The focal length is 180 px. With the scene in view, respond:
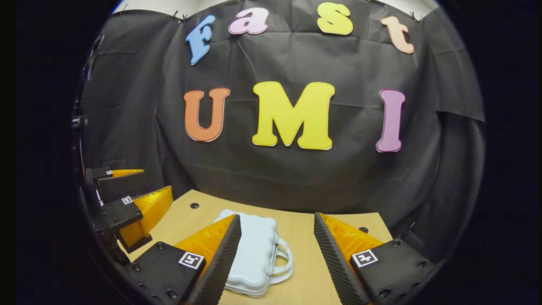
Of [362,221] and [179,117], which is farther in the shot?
[179,117]

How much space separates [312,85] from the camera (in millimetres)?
751

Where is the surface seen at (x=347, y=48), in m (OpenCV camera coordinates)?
(0.362, -0.568, 0.660)

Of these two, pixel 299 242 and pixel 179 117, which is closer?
pixel 299 242

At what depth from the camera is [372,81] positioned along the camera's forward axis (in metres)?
0.67

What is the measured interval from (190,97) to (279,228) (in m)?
0.95

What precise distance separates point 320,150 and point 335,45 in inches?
23.28

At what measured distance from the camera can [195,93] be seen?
933 mm

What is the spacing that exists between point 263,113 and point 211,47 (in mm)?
590

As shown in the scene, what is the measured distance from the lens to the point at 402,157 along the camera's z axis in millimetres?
712

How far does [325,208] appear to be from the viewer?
87.8 cm

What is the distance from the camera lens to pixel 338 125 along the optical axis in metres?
0.76

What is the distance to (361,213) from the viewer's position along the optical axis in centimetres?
83.1

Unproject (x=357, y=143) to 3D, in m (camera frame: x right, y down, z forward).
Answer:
(0.396, -0.047, 0.752)

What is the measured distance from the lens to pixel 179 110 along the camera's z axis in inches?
39.38

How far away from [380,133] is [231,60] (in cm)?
86.0

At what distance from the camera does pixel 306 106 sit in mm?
780

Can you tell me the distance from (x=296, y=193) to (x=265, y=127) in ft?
1.36

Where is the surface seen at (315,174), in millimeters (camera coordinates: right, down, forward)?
(217, 118, 844)

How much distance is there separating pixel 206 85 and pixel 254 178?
0.65m

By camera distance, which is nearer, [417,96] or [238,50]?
[417,96]
